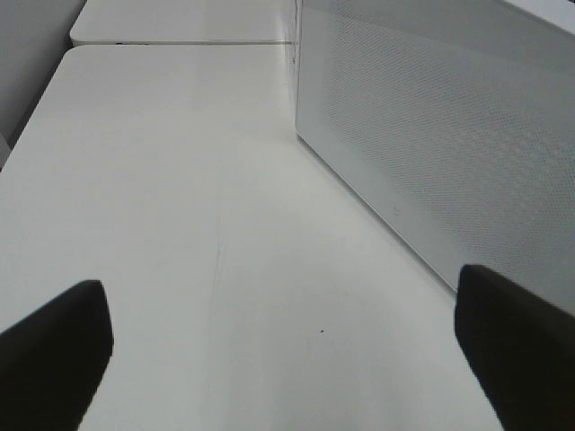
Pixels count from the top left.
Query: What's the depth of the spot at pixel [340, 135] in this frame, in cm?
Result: 45.6 cm from the camera.
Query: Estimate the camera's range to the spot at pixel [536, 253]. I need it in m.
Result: 0.305 m or so.
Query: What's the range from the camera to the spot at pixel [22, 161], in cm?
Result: The camera is 52.0 cm from the spot at pixel [22, 161].
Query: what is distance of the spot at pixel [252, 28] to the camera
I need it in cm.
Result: The camera is 72.2 cm from the spot at pixel [252, 28].
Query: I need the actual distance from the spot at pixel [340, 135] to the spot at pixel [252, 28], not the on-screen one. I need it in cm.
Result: It comes to 35.6 cm.
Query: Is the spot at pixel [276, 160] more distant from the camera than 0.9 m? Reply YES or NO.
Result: NO
